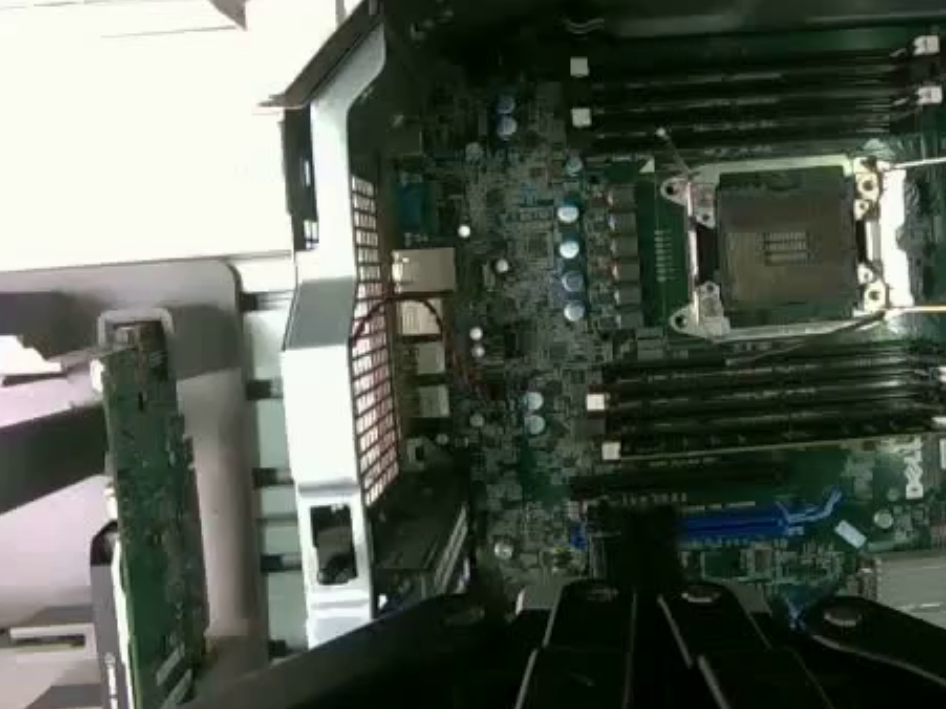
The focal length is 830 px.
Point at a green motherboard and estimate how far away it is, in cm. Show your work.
Location: (798, 307)
Opposite edges: (742, 38), (773, 601)
Size in pixels = √((773 − 742)² + (601 − 38)²) = 564 px
True size ≈ 24.2 cm
Depth = focal length × true size / size in pixels = 830 × 24.2 / 564 = 35.6 cm
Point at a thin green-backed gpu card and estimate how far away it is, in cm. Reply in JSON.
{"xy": [154, 514], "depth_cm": 31.0}
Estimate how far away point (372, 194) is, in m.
0.302
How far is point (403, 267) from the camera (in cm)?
31.9
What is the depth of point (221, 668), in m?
0.345
